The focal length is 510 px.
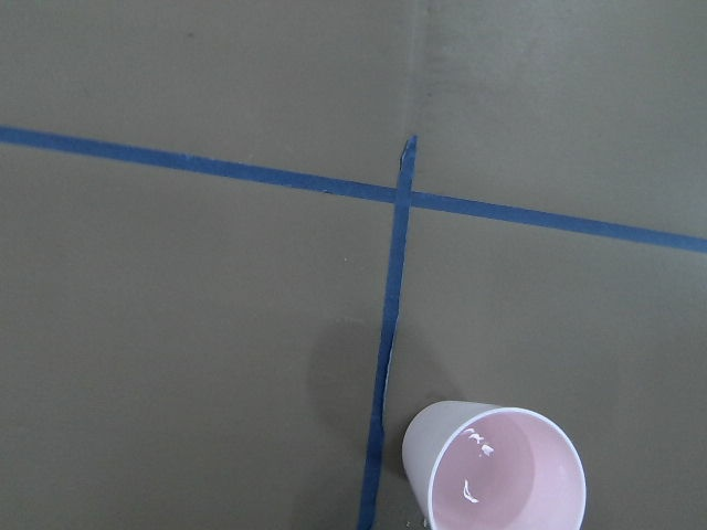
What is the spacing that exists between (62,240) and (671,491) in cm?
41.1

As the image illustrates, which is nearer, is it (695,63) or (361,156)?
(361,156)

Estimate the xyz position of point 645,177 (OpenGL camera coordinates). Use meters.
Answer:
(0.203, 0.063, -0.356)

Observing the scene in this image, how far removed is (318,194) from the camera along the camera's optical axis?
0.317m

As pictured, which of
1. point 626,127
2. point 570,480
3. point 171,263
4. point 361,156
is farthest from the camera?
point 626,127

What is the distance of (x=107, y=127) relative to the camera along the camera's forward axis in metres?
0.300

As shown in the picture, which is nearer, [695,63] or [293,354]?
[293,354]

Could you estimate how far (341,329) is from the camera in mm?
312

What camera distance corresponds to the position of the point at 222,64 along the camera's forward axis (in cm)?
31.5

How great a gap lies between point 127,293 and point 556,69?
0.314 meters

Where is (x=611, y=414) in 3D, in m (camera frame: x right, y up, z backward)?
(0.168, -0.096, -0.335)

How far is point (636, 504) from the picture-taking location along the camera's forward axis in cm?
33.2

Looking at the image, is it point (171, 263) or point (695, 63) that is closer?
point (171, 263)

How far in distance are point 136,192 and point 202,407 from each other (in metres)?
0.130

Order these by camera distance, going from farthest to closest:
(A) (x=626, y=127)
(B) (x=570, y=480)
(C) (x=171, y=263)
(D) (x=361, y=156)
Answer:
1. (A) (x=626, y=127)
2. (D) (x=361, y=156)
3. (C) (x=171, y=263)
4. (B) (x=570, y=480)

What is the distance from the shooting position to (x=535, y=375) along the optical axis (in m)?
0.329

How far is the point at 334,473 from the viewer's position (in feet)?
0.993

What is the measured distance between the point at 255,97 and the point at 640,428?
12.88 inches

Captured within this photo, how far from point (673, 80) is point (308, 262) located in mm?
294

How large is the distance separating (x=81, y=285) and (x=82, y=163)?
0.070 meters

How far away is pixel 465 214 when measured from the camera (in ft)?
1.088

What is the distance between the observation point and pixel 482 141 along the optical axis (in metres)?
0.339

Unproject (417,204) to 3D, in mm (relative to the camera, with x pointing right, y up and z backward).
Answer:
(40, 40, -327)
